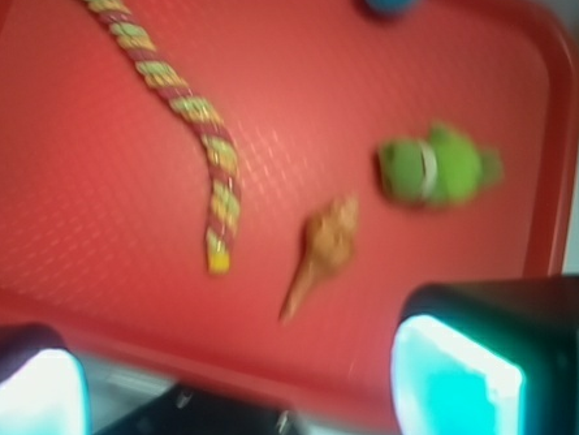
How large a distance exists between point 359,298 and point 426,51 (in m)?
0.173

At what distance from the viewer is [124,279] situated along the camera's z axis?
0.819 feet

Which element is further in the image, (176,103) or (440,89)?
(440,89)

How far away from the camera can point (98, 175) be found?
250mm

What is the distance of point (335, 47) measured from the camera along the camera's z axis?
0.284 m

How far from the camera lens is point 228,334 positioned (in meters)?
0.260

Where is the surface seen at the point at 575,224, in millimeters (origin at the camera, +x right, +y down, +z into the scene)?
(203, 5, 313)

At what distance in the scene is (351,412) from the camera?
0.866 feet

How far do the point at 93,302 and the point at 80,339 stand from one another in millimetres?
22

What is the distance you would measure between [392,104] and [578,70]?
140 mm

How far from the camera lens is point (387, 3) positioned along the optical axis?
272 millimetres

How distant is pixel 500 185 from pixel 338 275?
12.8 centimetres

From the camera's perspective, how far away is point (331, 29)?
284 mm

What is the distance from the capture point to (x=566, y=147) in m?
0.298

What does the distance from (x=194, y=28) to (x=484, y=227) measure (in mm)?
232

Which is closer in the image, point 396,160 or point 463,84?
point 396,160

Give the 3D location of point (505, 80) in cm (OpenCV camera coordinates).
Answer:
(15.3, -9.6, 30.6)

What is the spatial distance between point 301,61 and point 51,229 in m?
0.190

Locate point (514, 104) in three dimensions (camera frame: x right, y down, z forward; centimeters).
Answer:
(15.8, -7.8, 30.6)

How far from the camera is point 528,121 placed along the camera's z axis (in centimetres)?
30.7
